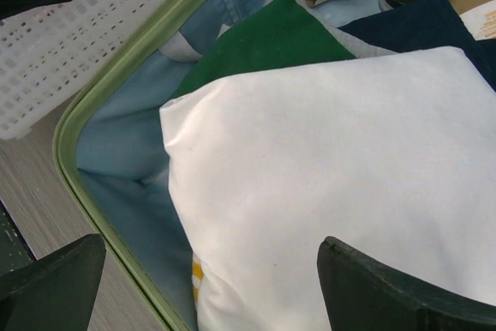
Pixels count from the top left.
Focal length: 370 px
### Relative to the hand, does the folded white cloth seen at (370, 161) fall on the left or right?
right

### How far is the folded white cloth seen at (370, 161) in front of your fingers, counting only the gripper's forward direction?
8.2 cm

